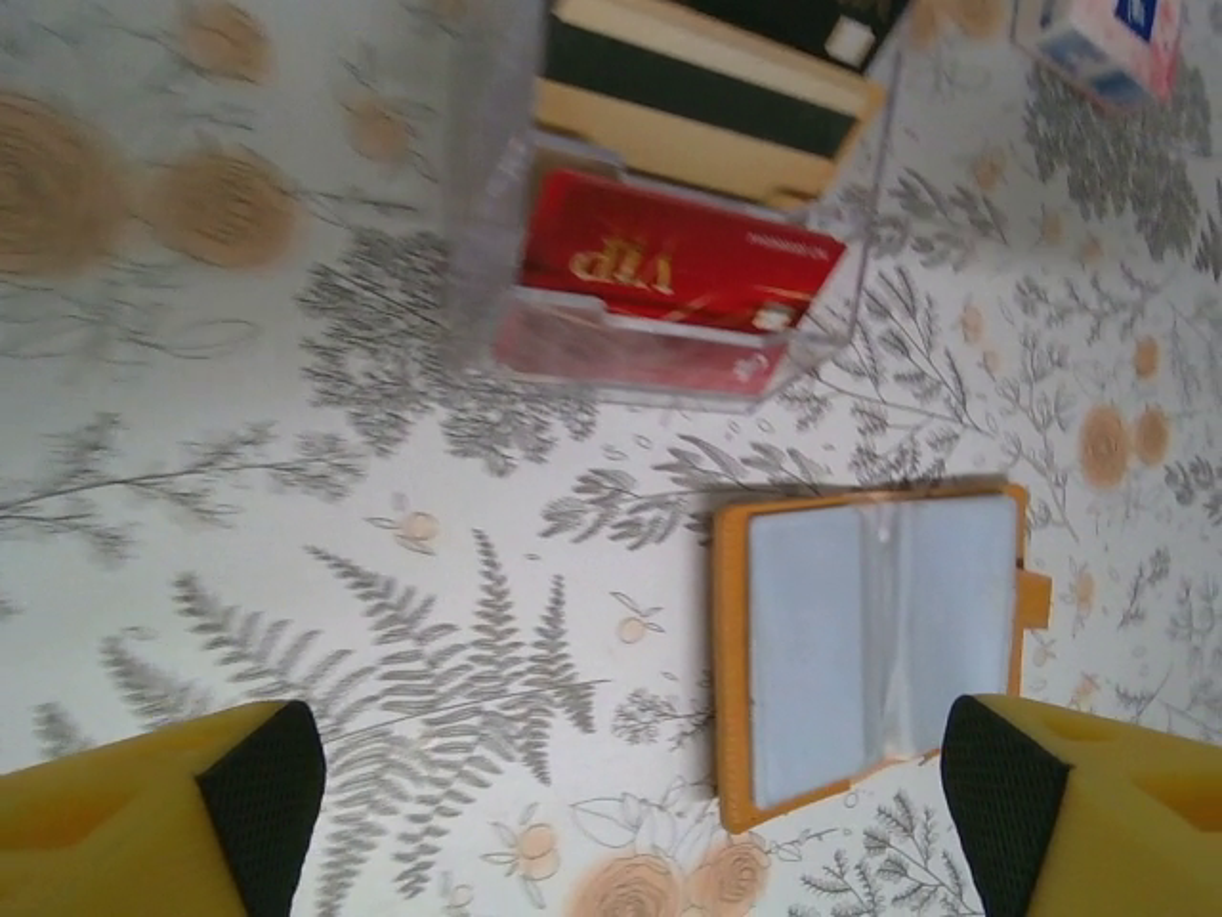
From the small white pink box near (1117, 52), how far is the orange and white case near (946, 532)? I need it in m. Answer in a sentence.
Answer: The 3D distance between the small white pink box near (1117, 52) and the orange and white case near (946, 532) comes to 0.208 m.
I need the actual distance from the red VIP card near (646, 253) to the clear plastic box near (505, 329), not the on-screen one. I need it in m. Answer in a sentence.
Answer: As the crow flies, the red VIP card near (646, 253) to the clear plastic box near (505, 329) is 0.041 m.
